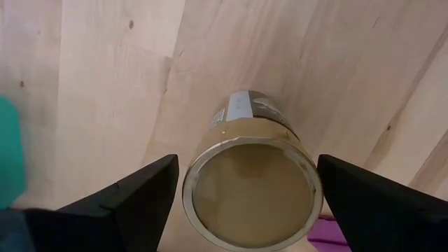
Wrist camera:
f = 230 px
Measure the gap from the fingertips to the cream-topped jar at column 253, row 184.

About 0.7 inches

